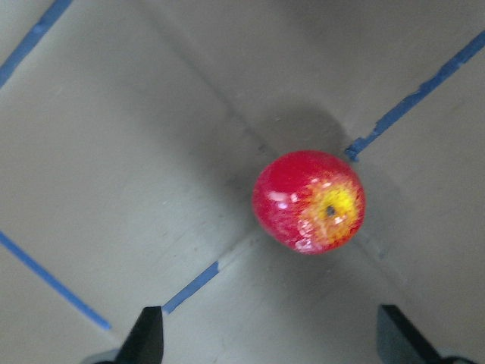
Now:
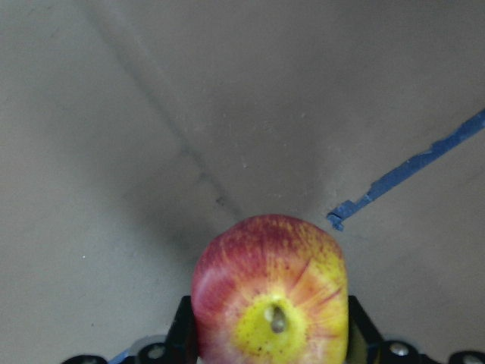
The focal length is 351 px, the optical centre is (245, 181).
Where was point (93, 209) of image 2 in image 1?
[168, 166]
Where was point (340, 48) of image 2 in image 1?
[340, 20]
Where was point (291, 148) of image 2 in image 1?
[311, 101]
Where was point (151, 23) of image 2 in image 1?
[198, 21]
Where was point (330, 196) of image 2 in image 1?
[345, 135]
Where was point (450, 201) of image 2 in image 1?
[440, 129]
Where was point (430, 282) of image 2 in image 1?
[432, 196]
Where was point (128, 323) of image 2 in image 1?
[201, 251]
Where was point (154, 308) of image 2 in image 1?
[219, 237]
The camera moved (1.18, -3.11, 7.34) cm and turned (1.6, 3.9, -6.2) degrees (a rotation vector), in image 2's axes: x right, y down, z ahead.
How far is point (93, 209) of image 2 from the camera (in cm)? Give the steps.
In image 1: (168, 166)
Lens distortion: small
Without the rotation = (168, 166) rotated by (-1.6, -3.9, 6.2) degrees = (144, 166)
Parallax in x = 144 - 93 = 51 px
Pixels from centre = 144 - 245 = -101 px
Depth = (focal length * move right - pixels from centre * move ahead) / parallax = (351 * 1.18 - (-101) * 7.34) / 51 = (414.18 - (-741.34)) / 51 = 1155.52 / 51 = 22.7 cm
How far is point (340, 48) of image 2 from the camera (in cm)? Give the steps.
In image 1: (340, 20)
Lens distortion: small
Without the rotation = (340, 20) rotated by (-1.6, -3.9, 6.2) degrees = (330, 44)
Parallax in x = 330 - 340 = -10 px
Pixels from centre = 330 - 245 = 85 px
Depth = (focal length * move right - pixels from centre * move ahead) / parallax = (351 * 1.18 - 85 * 7.34) / (-10) = (414.18 - 623.9) / (-10) = -209.72 / (-10) = 21.0 cm
